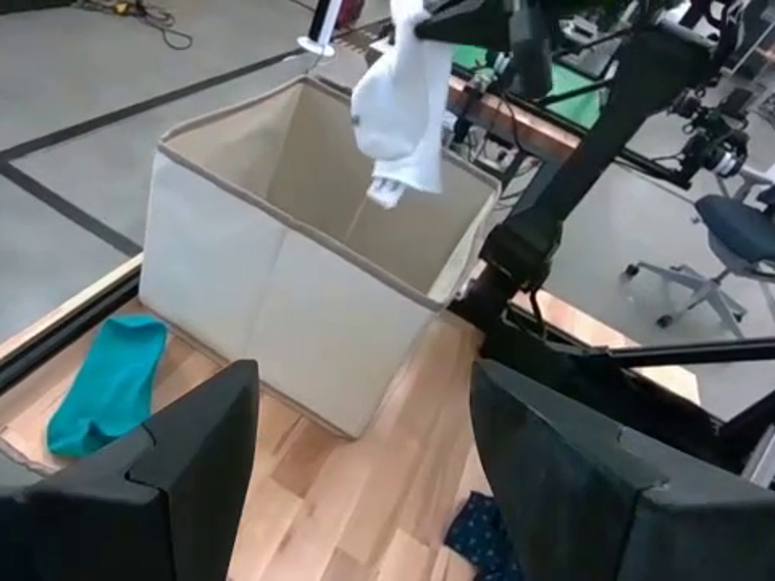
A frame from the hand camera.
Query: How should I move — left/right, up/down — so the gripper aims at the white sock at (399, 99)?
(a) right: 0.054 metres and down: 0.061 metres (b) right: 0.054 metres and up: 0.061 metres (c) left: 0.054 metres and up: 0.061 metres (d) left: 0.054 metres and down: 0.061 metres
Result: (b)
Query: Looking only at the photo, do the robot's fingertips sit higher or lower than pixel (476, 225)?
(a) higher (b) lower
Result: (b)
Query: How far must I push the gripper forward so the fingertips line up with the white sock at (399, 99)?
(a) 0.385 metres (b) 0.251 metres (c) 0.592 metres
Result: (a)
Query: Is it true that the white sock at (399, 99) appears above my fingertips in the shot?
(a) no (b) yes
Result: (b)
